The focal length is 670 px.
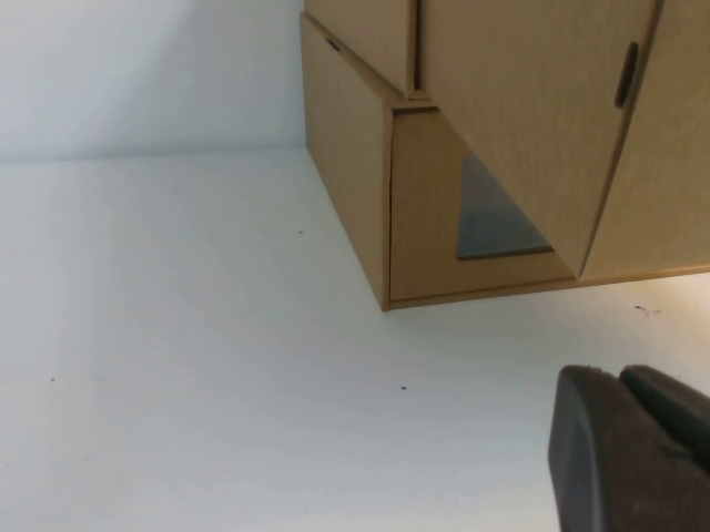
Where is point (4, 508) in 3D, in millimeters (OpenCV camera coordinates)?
(-149, 99, 286)

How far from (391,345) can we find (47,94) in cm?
40.1

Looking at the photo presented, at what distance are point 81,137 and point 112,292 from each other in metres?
0.240

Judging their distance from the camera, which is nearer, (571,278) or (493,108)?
(493,108)

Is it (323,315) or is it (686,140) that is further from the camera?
(323,315)

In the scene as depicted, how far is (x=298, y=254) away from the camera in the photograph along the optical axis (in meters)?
0.472

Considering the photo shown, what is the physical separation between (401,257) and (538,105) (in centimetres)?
17.6

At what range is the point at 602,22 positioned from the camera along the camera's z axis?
189 mm

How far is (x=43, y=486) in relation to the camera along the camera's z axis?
0.297 meters

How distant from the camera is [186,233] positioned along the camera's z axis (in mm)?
501

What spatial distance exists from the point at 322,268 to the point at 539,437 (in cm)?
19.1

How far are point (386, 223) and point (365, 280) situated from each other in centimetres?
7.0

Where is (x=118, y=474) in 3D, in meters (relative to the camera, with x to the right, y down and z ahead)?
(-0.106, 0.090, 0.302)

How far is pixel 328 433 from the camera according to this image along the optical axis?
1.061 ft

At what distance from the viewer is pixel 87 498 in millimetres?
291

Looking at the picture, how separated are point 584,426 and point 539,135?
0.506 ft

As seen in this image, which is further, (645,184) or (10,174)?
(10,174)

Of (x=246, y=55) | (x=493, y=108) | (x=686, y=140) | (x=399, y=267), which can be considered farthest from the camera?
(x=246, y=55)

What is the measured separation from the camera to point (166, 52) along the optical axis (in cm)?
58.5

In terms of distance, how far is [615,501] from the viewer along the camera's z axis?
7.8 cm

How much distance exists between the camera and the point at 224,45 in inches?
23.27

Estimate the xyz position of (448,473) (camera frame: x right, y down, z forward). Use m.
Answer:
(0.041, 0.090, 0.303)

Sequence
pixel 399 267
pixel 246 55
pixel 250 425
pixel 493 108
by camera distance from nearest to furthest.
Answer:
1. pixel 493 108
2. pixel 250 425
3. pixel 399 267
4. pixel 246 55
